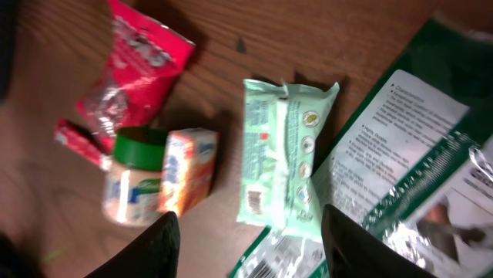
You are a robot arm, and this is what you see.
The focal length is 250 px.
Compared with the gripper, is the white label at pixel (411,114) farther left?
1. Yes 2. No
2. No

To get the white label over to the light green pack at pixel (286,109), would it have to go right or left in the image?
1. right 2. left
2. left

